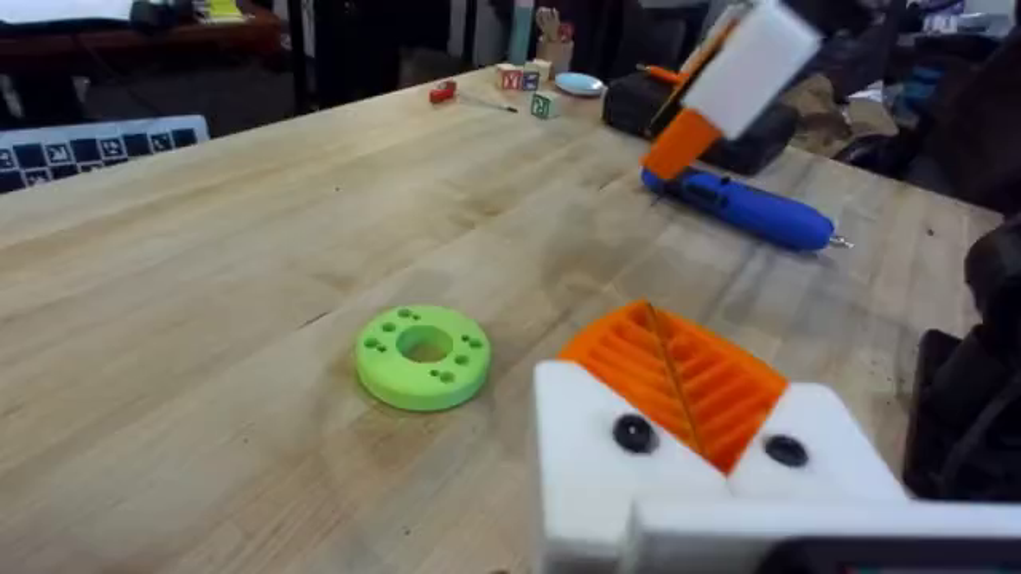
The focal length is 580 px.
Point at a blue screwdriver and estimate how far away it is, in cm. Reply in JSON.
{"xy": [760, 212], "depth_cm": 59.7}
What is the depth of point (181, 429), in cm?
33.1
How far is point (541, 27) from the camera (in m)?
0.964
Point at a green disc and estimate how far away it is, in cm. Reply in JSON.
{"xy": [423, 353], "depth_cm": 40.3}
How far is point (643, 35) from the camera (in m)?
1.740
